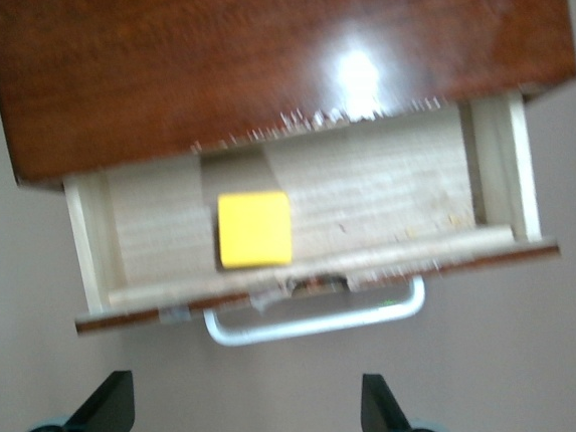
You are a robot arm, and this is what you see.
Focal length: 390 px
The scene depth at the yellow block at pixel x=255, y=235 is 27 centimeters.
Right now, the white handle at pixel x=239, y=336 is 13 centimeters from the gripper tips.
